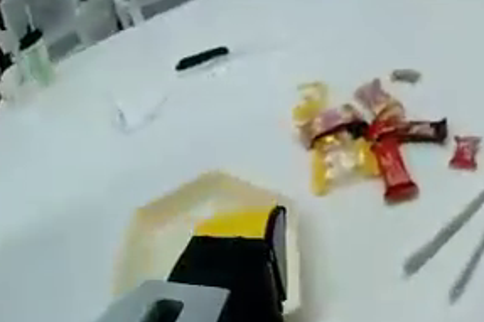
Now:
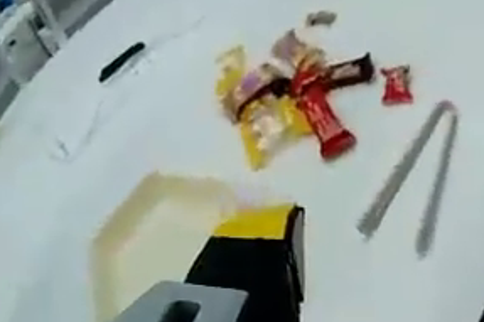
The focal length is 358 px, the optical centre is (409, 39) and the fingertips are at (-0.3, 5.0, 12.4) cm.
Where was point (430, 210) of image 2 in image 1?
[469, 266]
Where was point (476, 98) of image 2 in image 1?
out of view
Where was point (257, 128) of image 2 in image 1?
[329, 160]
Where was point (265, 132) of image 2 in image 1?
[336, 164]
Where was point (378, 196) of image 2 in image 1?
[427, 244]
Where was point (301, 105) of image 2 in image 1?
[374, 149]
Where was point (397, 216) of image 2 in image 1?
[439, 264]
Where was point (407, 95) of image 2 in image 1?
[472, 163]
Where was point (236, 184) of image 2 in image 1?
[296, 203]
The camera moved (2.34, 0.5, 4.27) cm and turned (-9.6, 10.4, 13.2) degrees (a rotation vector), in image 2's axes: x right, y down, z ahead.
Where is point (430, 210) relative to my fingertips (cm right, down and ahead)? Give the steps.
Same point in image 1: (469, 266)
Lens distortion: too large to triangulate
Depth ≈ 25.5 cm
Right of the camera ≈ 1.7 cm
Down from the camera ≈ 13.3 cm
From the fingertips = (right, down, depth) - fingertips = (1.7, 13.3, 25.5) - (-0.3, 5.0, 12.4) = (2.0, 8.3, 13.1) cm
Would the fingertips close on that exact spot? no
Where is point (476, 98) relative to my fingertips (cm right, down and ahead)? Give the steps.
Same point in image 1: out of view, so can't triangulate
Depth ≈ 33.7 cm
Right of the camera ≈ 6.4 cm
Down from the camera ≈ 5.7 cm
From the fingertips = (right, down, depth) - fingertips = (6.4, 5.7, 33.7) - (-0.3, 5.0, 12.4) = (6.7, 0.7, 21.3) cm
Would the fingertips close on that exact spot? no
